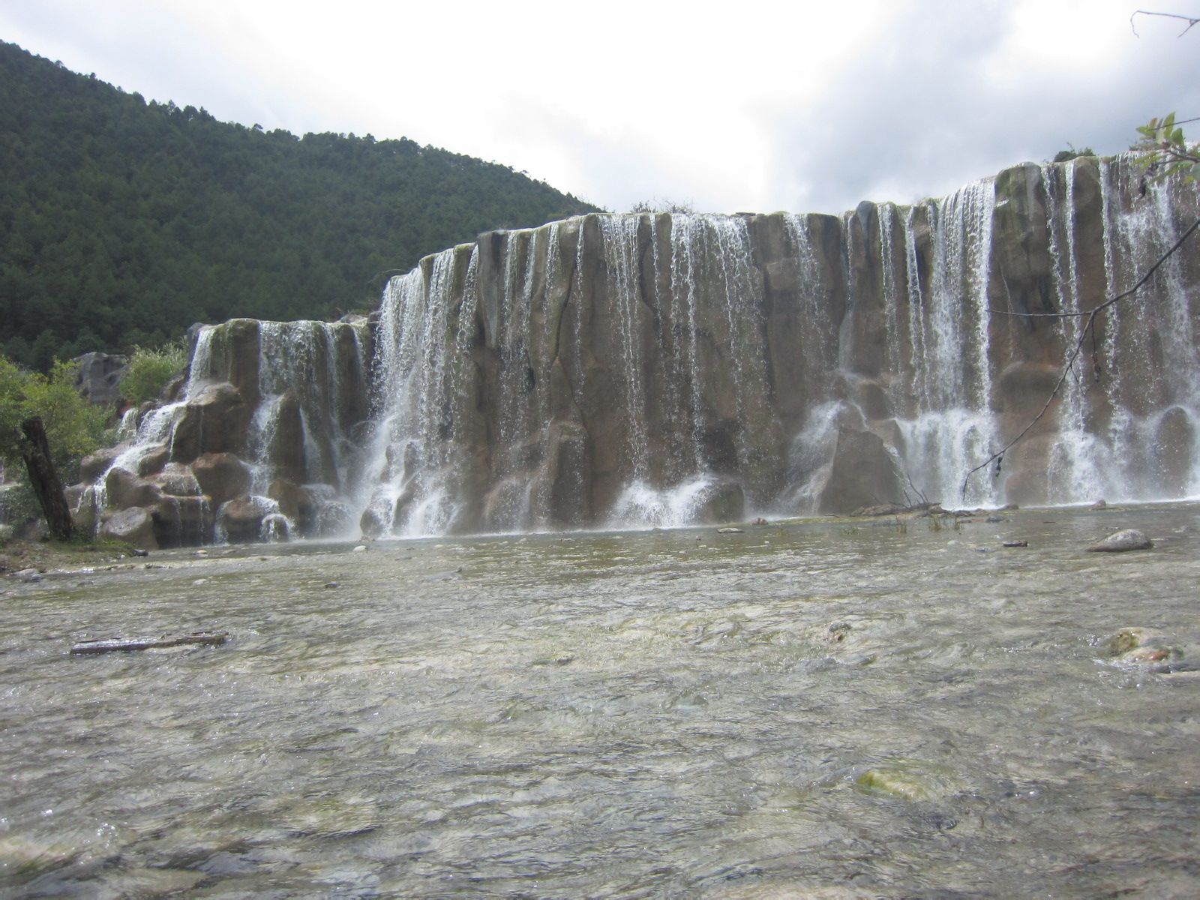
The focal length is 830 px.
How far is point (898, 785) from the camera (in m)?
2.809
